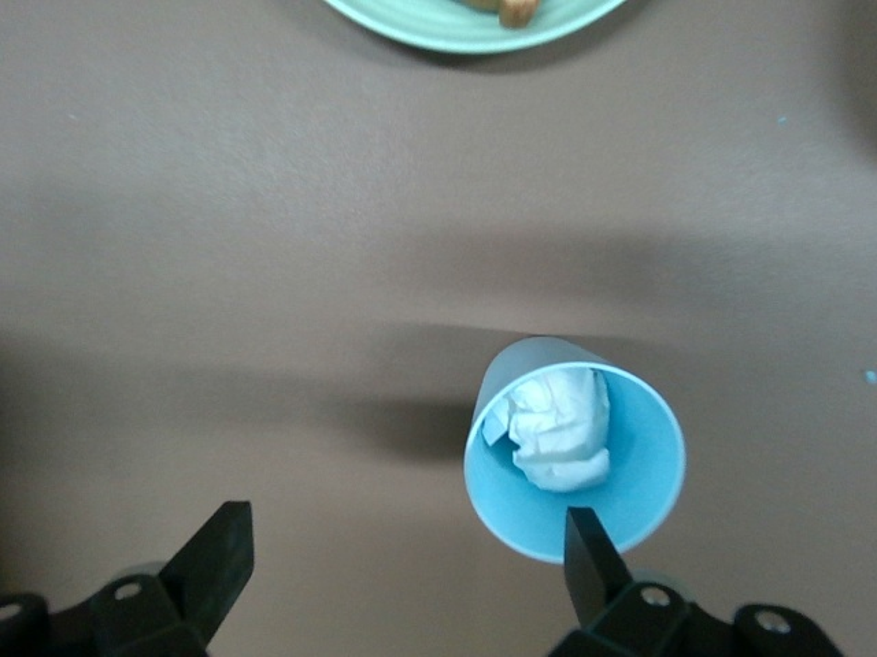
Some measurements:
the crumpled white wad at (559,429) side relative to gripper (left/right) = right
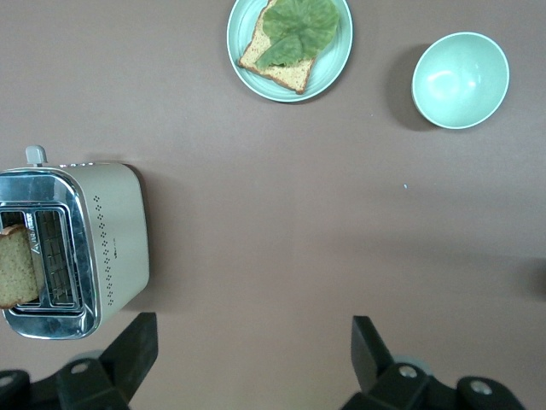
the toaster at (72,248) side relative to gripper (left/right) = left
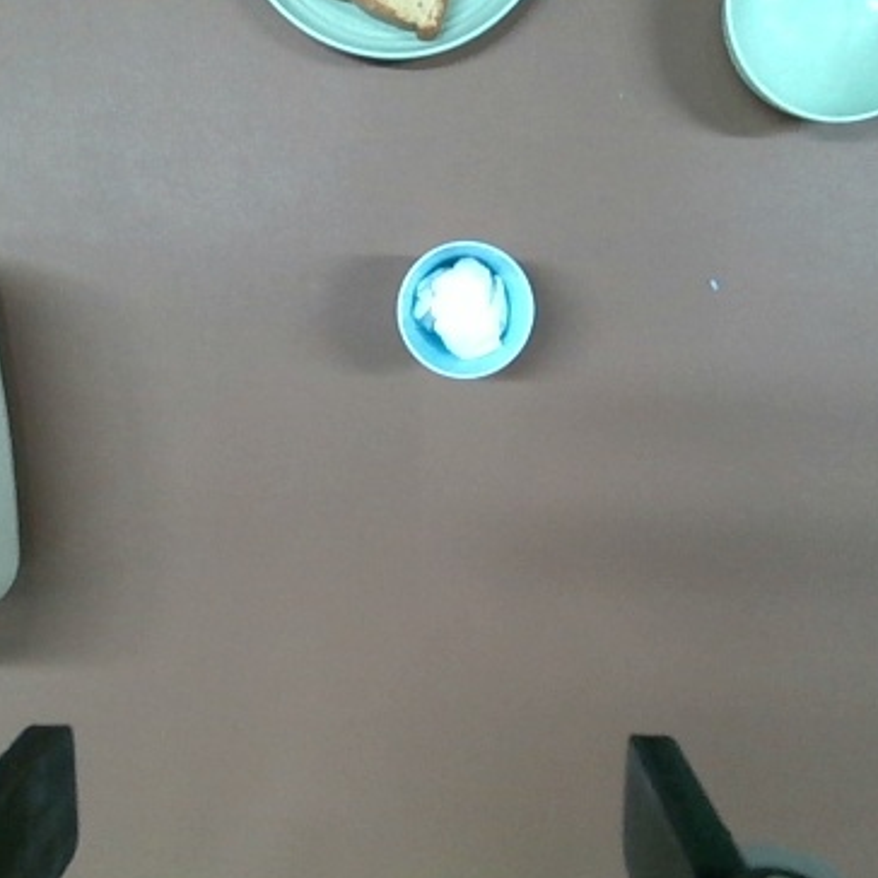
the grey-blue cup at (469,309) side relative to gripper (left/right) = right
